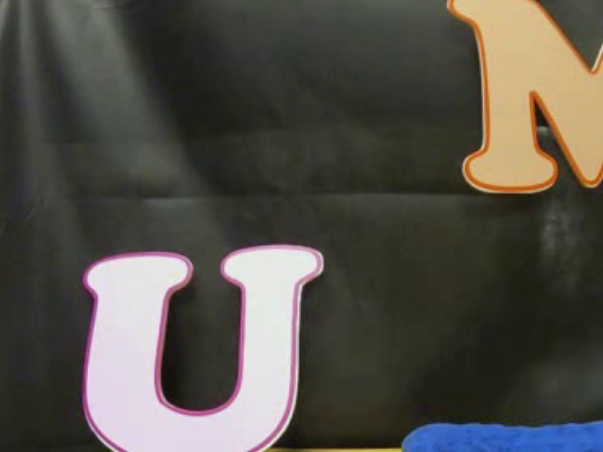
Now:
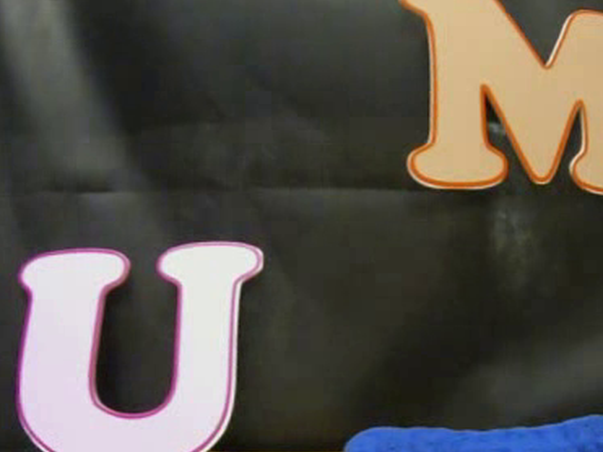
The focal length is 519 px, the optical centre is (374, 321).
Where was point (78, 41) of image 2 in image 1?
[132, 50]
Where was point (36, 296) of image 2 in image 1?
[101, 298]
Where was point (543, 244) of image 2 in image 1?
[593, 245]
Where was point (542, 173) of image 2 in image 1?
[591, 176]
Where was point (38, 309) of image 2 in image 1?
[103, 311]
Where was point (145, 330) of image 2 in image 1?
[209, 331]
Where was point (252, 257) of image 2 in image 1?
[313, 260]
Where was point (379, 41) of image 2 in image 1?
[429, 48]
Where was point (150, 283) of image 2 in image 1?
[213, 286]
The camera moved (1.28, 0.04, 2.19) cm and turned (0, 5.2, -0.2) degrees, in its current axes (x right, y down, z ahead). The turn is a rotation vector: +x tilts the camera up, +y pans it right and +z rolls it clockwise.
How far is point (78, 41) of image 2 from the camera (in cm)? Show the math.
Match in image 1: (132, 50)
Lens distortion: too large to triangulate
Estimated depth: about 54.4 cm
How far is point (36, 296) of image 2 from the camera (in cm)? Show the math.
Match in image 1: (101, 298)
Lens distortion: too large to triangulate
Estimated depth: about 55.6 cm
